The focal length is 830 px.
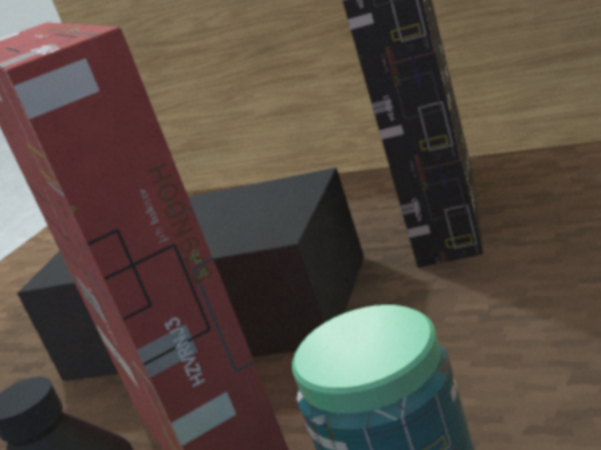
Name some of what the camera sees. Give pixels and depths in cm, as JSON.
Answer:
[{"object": "box", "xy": [140, 260], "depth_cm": 42.1}, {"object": "jar", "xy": [393, 439], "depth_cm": 37.3}]

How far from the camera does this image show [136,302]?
0.42 meters

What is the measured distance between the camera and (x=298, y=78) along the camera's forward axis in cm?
111.7

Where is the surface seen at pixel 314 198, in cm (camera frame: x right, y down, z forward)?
(1.2, -2.1, 68.0)

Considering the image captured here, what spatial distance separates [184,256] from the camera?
43.1 cm

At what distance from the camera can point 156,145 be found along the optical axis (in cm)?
41.2

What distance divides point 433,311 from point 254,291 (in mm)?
141

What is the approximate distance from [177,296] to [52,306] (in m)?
0.29

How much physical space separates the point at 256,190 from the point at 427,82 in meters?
0.18

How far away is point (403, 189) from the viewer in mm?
688

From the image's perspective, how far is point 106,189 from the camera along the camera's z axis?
40.5 cm

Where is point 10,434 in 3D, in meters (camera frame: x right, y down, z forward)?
(-0.126, 0.091, 0.362)

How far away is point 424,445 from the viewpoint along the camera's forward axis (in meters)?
0.38

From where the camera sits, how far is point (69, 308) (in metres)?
0.69
